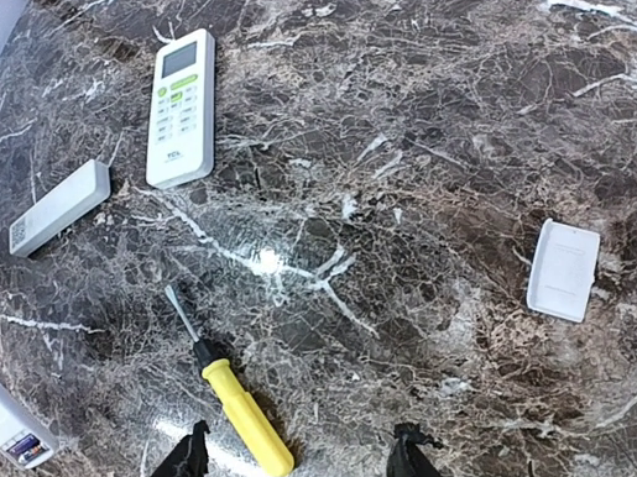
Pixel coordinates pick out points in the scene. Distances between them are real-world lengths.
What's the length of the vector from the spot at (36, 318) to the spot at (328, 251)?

That's roughly 305 mm.

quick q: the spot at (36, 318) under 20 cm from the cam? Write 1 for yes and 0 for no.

0

